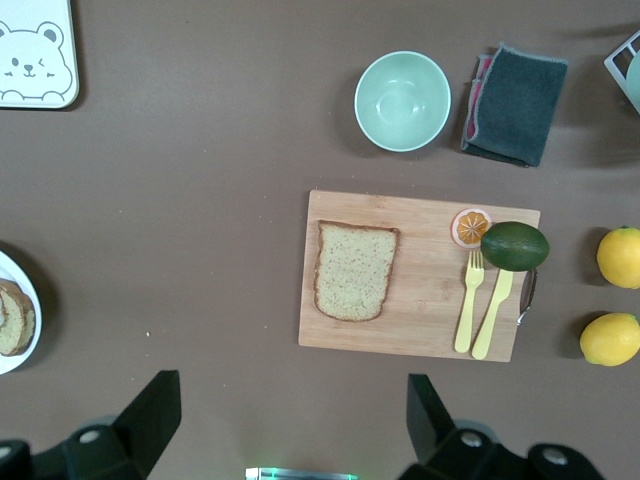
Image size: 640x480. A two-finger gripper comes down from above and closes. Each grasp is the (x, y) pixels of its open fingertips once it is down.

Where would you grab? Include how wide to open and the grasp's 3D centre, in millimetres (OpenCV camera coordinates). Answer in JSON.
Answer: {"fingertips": [[494, 274], [528, 216]], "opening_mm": 90, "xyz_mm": [259, 5, 528]}

